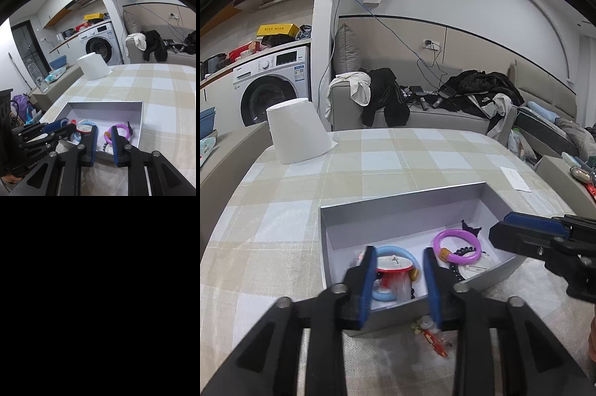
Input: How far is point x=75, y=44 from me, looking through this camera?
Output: 1481 millimeters
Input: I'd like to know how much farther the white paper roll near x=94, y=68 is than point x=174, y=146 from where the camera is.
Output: 310 millimeters
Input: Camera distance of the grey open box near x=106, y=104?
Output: 184 millimeters
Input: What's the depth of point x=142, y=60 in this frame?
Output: 927 millimeters
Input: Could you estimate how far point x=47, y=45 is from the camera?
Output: 1857 millimeters
